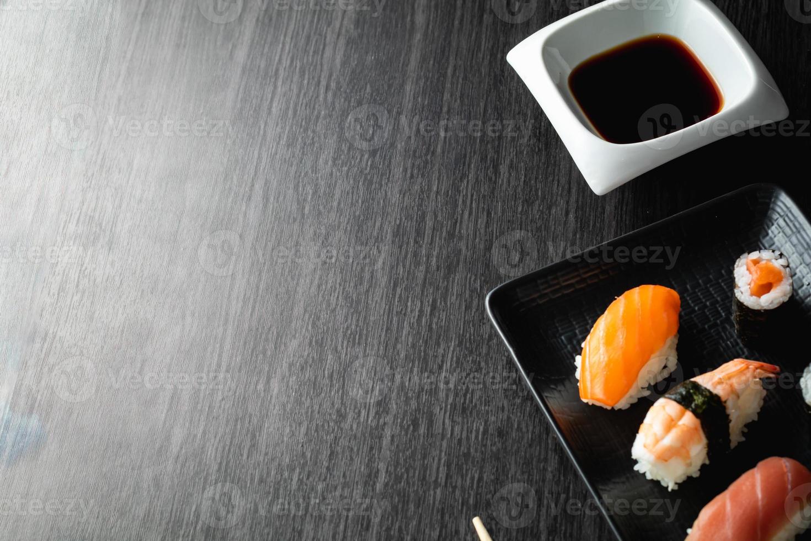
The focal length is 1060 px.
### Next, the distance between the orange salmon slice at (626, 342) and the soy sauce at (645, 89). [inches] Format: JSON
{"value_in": 5}

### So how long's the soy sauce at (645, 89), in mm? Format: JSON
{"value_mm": 64}

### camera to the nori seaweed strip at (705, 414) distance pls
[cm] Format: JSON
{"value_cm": 41}

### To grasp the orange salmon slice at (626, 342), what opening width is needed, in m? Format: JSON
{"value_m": 0.03}

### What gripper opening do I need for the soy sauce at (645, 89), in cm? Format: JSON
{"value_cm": 5}

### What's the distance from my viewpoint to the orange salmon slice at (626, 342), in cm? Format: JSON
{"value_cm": 42}

